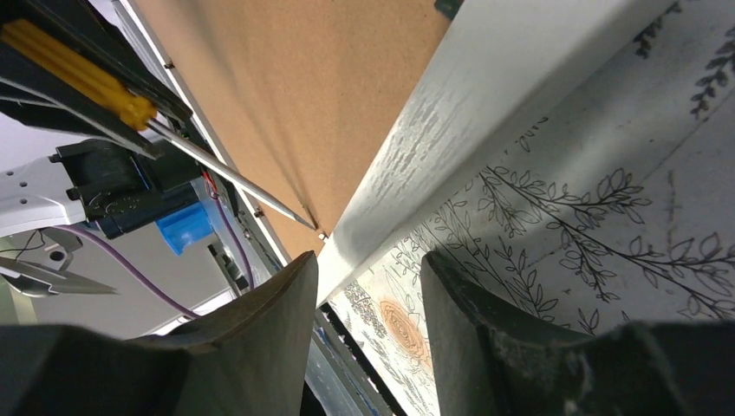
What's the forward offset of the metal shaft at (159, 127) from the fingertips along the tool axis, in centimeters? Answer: 5.7
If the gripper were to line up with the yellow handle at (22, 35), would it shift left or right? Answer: left
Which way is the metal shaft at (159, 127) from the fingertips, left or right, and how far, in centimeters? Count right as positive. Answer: -9.6
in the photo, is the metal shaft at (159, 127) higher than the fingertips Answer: yes
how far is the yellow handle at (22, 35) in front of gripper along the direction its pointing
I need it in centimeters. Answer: 7.2
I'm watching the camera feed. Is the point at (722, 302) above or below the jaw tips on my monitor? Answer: below
